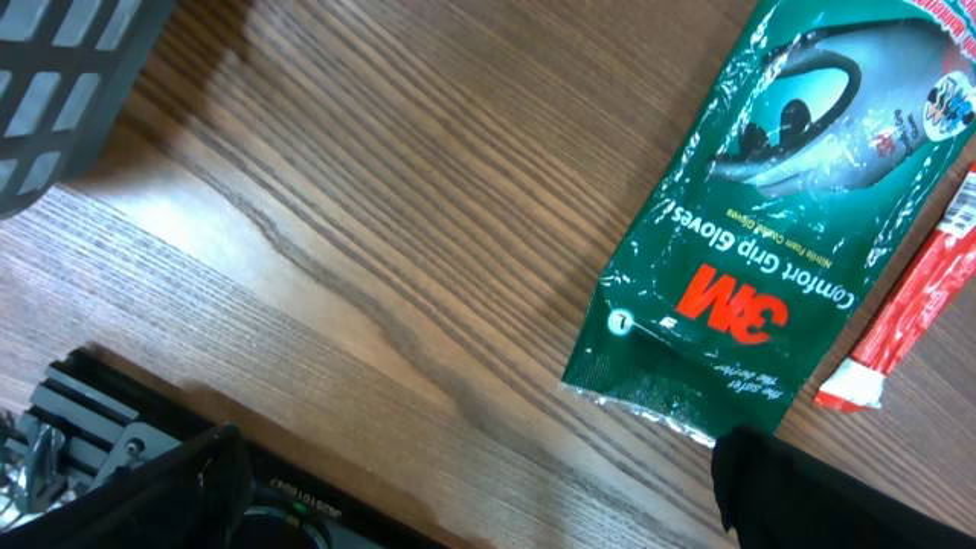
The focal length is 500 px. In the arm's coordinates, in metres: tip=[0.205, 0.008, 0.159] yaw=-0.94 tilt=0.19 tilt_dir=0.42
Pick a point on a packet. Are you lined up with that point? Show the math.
Packet: pixel (940, 269)
Going straight down, the gripper lands at: (474, 250)
Gap right in the image ≈ 0.255 m
Gap up in the image ≈ -0.007 m
Image right, in the arm's axes = (cos(yaw), sin(yaw)) = (cos(-0.94), sin(-0.94)) = (0.590, -0.808)
Image up, in the arm's axes = (-sin(yaw), cos(yaw)) = (0.808, 0.590)
Move = gap right × image right + gap up × image up = 0.255 × (0.590, -0.808) + (-0.007) × (0.808, 0.590) = (0.145, -0.210) m
Target = tip + move = (0.205, 0.008) + (0.145, -0.210) = (0.350, -0.202) m
Distance to move = √(0.145² + (-0.210)²) = 0.255 m
Lined up (within 0.02 m)? 0.255 ≥ 0.02, so no
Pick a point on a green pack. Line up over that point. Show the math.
Green pack: pixel (831, 130)
Going straight down, the gripper lands at: (474, 250)
Gap right in the image ≈ 0.171 m
Gap up in the image ≈ 0.065 m
Image right, in the arm's axes = (cos(yaw), sin(yaw)) = (cos(-0.94), sin(-0.94)) = (0.590, -0.808)
Image up, in the arm's axes = (-sin(yaw), cos(yaw)) = (0.808, 0.590)
Move = gap right × image right + gap up × image up = 0.171 × (0.590, -0.808) + 0.065 × (0.808, 0.590) = (0.153, -0.100) m
Target = tip + move = (0.205, 0.008) + (0.153, -0.100) = (0.358, -0.092) m
Distance to move = √(0.153² + (-0.100)²) = 0.183 m
Lined up to begin with (within 0.02 m)? 0.183 ≥ 0.02, so no
